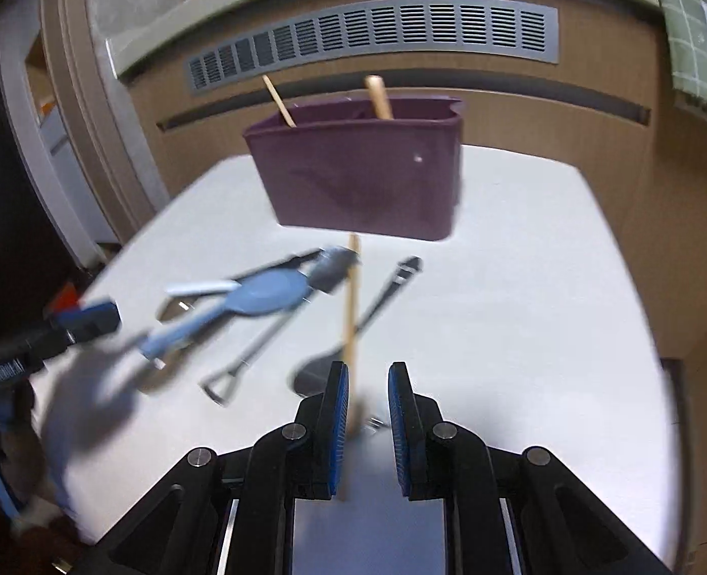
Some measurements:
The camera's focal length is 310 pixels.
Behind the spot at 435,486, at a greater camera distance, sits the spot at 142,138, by 47 cm.
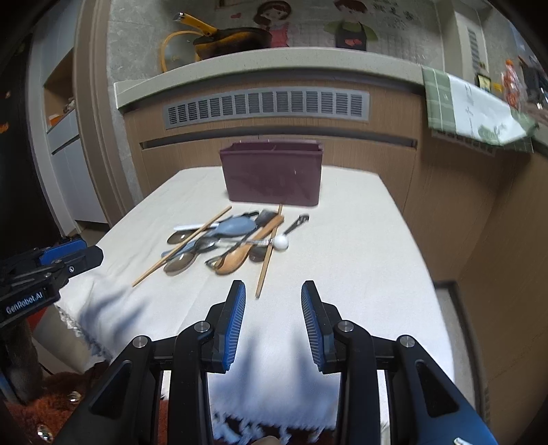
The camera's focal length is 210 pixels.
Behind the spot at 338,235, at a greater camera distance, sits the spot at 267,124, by 19 cm.
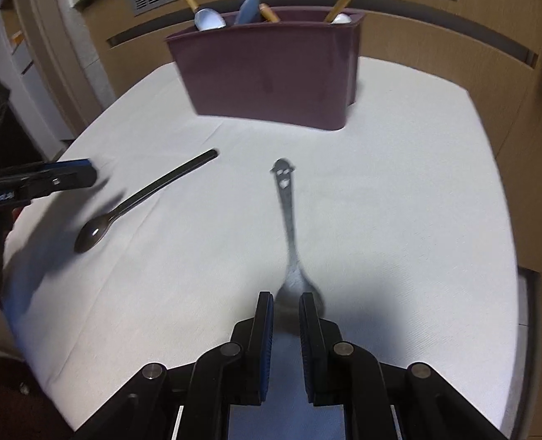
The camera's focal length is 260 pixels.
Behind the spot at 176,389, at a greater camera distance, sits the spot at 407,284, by 7 cm.
